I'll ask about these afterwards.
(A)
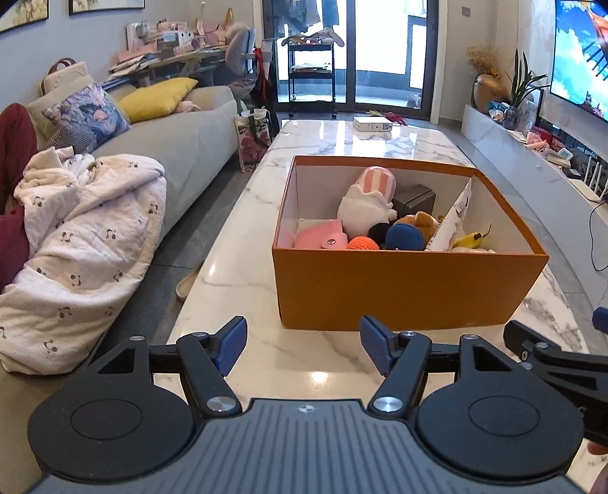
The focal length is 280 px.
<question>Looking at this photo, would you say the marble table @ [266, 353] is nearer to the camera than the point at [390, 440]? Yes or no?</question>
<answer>No</answer>
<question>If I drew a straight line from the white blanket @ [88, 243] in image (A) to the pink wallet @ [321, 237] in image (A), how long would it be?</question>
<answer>Approximately 542 millimetres</answer>
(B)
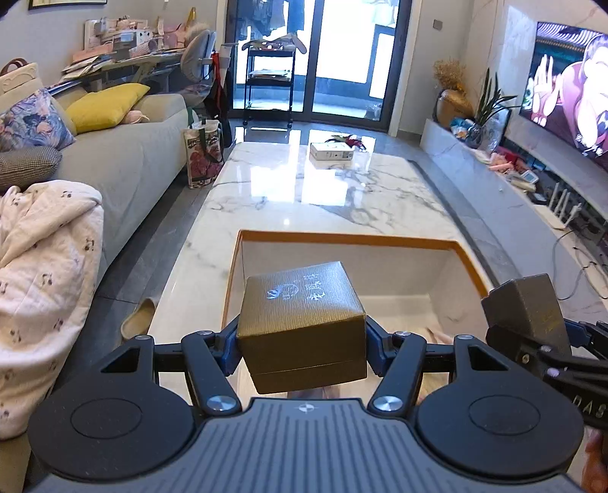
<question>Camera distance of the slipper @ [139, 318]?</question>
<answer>Approximately 744 millimetres</answer>
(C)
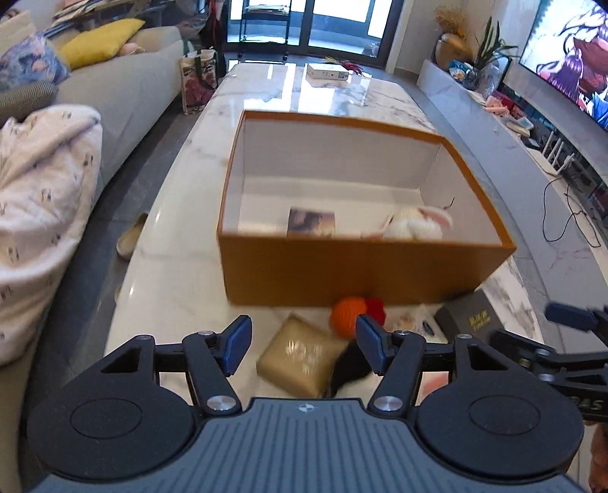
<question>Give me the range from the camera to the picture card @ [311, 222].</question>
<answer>Approximately 336 millimetres</answer>
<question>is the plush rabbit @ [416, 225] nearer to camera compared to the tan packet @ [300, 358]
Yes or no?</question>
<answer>No</answer>
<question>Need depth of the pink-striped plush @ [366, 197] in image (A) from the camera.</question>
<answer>Approximately 354 millimetres</answer>
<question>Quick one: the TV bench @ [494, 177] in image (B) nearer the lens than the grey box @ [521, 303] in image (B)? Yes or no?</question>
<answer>No</answer>
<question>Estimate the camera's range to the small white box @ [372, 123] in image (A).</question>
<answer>Approximately 830 millimetres</answer>
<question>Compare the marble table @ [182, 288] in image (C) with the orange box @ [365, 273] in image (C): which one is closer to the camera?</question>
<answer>The orange box</answer>
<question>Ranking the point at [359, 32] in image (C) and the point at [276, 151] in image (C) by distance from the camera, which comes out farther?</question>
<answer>The point at [359, 32] in image (C)</answer>
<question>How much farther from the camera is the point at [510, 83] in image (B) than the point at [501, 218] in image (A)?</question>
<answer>1011 millimetres</answer>
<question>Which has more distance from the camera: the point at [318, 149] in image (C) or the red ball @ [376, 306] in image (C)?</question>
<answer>The point at [318, 149] in image (C)</answer>
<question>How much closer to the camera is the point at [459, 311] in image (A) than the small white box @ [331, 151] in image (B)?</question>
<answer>521 millimetres</answer>
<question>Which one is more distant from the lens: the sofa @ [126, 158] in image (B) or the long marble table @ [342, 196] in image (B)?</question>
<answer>The sofa</answer>
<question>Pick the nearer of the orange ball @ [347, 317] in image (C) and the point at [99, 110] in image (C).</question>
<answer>The orange ball @ [347, 317] in image (C)</answer>
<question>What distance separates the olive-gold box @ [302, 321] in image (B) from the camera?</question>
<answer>Approximately 112 millimetres</answer>
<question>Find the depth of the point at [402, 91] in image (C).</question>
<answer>Approximately 795 millimetres</answer>
